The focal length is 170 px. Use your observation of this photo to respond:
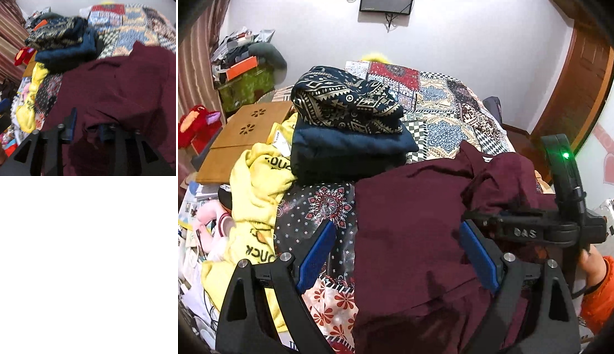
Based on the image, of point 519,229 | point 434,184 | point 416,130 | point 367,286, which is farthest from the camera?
point 416,130

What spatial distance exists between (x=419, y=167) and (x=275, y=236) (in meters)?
0.30

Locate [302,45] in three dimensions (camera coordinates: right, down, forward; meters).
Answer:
(-0.817, -1.132, 0.973)

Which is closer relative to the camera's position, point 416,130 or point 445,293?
point 445,293

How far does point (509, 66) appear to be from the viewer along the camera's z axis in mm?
1154

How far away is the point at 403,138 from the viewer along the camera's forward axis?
318 mm

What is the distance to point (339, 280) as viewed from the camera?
0.21 m

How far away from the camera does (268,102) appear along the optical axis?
0.68 meters

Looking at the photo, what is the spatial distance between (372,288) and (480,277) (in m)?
0.15

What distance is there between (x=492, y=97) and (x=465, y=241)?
178.5 centimetres

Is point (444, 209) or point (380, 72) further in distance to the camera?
point (380, 72)

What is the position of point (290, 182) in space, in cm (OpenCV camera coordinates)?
(-22.0, 1.2, 30.7)

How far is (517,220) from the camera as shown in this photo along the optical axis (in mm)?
119

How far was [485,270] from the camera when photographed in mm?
68

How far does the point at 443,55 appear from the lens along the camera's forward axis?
116.3 centimetres

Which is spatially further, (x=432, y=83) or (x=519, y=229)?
(x=432, y=83)

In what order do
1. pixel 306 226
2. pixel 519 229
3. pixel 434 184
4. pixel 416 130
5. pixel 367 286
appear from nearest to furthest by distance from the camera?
pixel 519 229
pixel 367 286
pixel 306 226
pixel 434 184
pixel 416 130

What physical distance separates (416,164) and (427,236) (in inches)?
6.20

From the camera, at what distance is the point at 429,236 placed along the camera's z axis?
0.22 meters

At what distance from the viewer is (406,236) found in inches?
8.81

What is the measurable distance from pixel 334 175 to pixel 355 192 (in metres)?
0.06

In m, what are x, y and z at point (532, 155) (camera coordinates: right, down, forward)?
(1.618, -0.253, 1.526)

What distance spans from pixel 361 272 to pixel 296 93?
0.891ft
